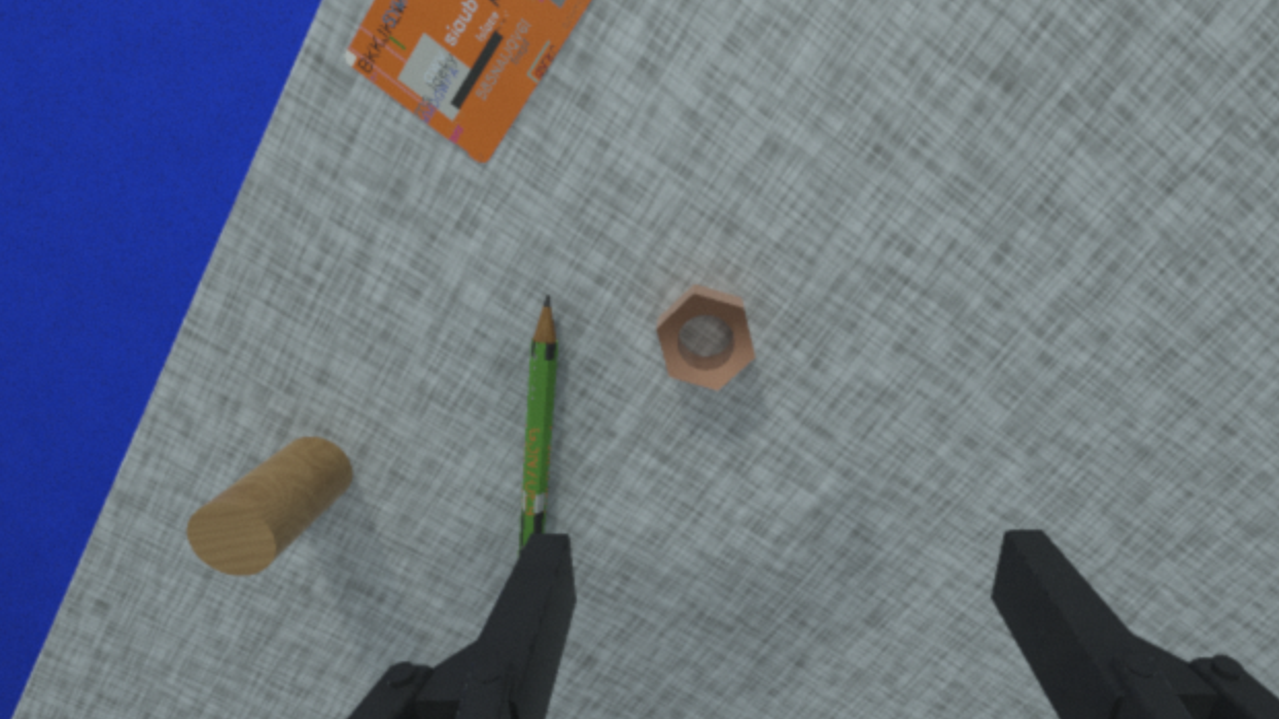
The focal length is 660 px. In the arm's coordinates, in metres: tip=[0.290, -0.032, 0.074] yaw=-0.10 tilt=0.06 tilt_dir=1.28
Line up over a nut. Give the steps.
Nut: pixel (715, 363)
Going straight down, the gripper lands at: (752, 400)
Gap right in the picture ~ -0.015 m
Gap up in the picture ~ 0.019 m
Picture right, in the arm's axes = (cos(yaw), sin(yaw)) = (cos(-0.10), sin(-0.10)) = (0.995, -0.100)
Picture up, in the arm's axes = (-sin(yaw), cos(yaw)) = (0.100, 0.995)
Move = gap right * picture right + gap up * picture up = -0.015 * (0.995, -0.100) + 0.019 * (0.100, 0.995) = (-0.013, 0.020) m
Target = tip + move = (0.290, -0.032) + (-0.013, 0.020) = (0.277, -0.012) m
Distance to move = sqrt((-0.013)**2 + 0.020**2) = 0.024 m
Already lined up (within 0.02 m)? 0.024 >= 0.02, so no
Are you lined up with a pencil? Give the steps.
Pencil: pixel (538, 425)
Going straight down, the gripper lands at: (752, 400)
Gap right in the picture ~ -0.083 m
Gap up in the picture ~ -0.005 m
Picture right, in the arm's axes = (cos(yaw), sin(yaw)) = (cos(-0.10), sin(-0.10)) = (0.995, -0.100)
Picture up, in the arm's axes = (-sin(yaw), cos(yaw)) = (0.100, 0.995)
Move = gap right * picture right + gap up * picture up = -0.083 * (0.995, -0.100) + (-0.005) * (0.100, 0.995) = (-0.083, 0.003) m
Target = tip + move = (0.290, -0.032) + (-0.083, 0.003) = (0.207, -0.029) m
Distance to move = sqrt((-0.083)**2 + 0.003**2) = 0.083 m
Lined up (within 0.02 m)? 0.083 >= 0.02, so no
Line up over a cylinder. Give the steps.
Cylinder: pixel (268, 507)
Going straight down, the gripper lands at: (752, 400)
Gap right in the picture ~ -0.166 m
Gap up in the picture ~ -0.018 m
Picture right, in the arm's axes = (cos(yaw), sin(yaw)) = (cos(-0.10), sin(-0.10)) = (0.995, -0.100)
Picture up, in the arm's axes = (-sin(yaw), cos(yaw)) = (0.100, 0.995)
Move = gap right * picture right + gap up * picture up = -0.166 * (0.995, -0.100) + (-0.018) * (0.100, 0.995) = (-0.167, -0.001) m
Target = tip + move = (0.290, -0.032) + (-0.167, -0.001) = (0.123, -0.033) m
Distance to move = sqrt((-0.167)**2 + (-0.001)**2) = 0.167 m
Already lined up (within 0.02 m)? 0.167 >= 0.02, so no
